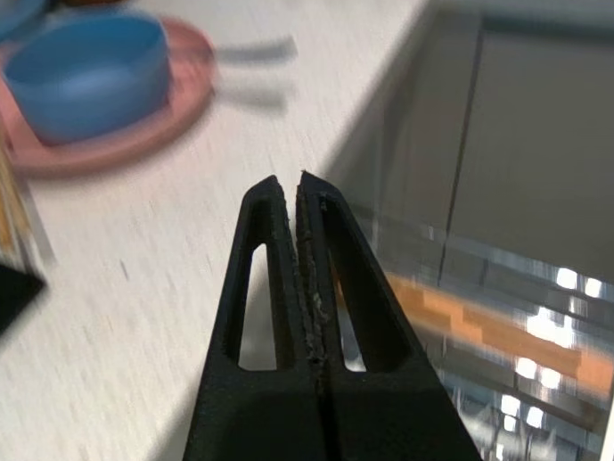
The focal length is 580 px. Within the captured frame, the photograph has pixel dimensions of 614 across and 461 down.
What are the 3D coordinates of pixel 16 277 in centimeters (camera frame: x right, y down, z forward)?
(-16.0, 2.6, 29.9)

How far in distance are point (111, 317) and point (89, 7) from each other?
0.401m

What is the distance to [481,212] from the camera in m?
0.772

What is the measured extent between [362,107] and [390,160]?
0.998 feet

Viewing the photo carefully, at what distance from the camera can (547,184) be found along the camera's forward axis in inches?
27.92

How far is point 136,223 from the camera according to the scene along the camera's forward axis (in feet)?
1.093

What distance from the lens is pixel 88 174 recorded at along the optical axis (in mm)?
368

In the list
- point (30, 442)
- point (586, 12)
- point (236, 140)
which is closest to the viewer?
point (30, 442)

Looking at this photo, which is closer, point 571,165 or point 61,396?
point 61,396

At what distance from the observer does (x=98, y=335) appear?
0.277 meters

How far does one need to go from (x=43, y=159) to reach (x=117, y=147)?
0.050 meters

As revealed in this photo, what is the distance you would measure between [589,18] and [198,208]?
428 millimetres

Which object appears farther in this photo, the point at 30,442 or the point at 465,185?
the point at 465,185

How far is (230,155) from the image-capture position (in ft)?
1.235

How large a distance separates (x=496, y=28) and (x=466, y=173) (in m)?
0.191

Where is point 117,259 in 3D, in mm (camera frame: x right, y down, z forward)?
(-107, 16, 314)

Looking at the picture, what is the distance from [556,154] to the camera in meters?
0.679

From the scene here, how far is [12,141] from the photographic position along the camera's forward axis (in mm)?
373

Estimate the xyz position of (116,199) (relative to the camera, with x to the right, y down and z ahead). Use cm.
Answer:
(-12.1, -2.0, 34.9)

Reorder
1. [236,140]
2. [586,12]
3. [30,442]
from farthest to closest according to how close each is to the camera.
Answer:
[586,12] → [236,140] → [30,442]

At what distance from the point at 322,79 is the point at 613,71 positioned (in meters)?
0.328

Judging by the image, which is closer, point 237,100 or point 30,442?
point 30,442

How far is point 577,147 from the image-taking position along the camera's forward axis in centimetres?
66.3
